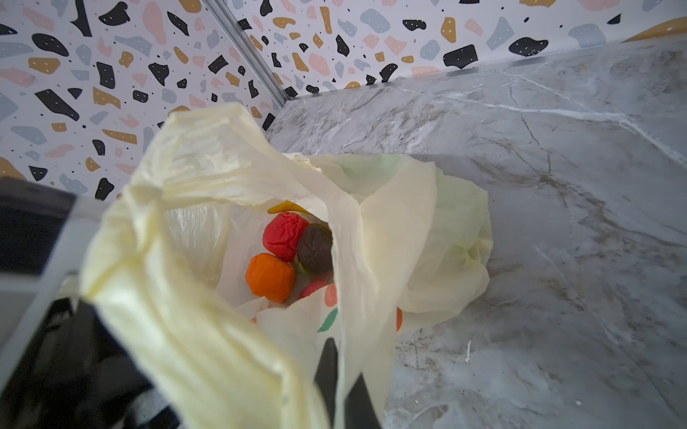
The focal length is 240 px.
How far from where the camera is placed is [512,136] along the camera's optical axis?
1.028 feet

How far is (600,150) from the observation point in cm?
25.6

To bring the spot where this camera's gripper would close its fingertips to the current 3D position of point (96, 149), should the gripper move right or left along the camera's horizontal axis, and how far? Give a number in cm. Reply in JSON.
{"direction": "left", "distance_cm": 50.5}

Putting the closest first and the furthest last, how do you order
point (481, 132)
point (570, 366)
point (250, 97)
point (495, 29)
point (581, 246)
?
point (570, 366), point (581, 246), point (481, 132), point (495, 29), point (250, 97)

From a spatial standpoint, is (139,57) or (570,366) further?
(139,57)

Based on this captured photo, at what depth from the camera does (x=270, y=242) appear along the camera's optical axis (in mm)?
324

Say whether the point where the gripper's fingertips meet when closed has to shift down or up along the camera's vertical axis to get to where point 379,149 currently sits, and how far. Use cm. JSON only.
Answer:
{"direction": "up", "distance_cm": 15.5}

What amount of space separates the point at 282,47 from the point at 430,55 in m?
0.375

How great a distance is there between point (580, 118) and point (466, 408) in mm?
323

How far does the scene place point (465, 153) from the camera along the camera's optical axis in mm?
334

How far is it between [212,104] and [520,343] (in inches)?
29.52

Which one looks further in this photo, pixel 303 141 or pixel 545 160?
pixel 303 141

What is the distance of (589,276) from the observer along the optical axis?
210 millimetres

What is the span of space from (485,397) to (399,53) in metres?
0.531

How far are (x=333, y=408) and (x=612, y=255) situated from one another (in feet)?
0.928

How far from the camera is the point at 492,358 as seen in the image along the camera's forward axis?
213 millimetres

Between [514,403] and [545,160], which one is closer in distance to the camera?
[514,403]

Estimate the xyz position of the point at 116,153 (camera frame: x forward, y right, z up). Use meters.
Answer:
(0.523, -0.484, 0.121)

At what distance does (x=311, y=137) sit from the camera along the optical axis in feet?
1.811

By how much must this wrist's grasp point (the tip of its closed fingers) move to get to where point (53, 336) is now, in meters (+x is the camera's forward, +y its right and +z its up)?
(0.008, -0.124, 0.001)

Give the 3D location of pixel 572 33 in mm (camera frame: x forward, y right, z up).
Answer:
(345, 337, 242)

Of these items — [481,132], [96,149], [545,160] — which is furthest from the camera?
[96,149]

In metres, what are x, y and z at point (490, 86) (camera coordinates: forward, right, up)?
(0.374, 0.236, 0.184)

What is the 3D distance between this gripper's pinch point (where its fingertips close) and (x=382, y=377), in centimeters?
3.2

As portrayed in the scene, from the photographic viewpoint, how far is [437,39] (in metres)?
0.436

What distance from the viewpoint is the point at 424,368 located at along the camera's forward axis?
232 mm

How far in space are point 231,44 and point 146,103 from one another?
0.255 m
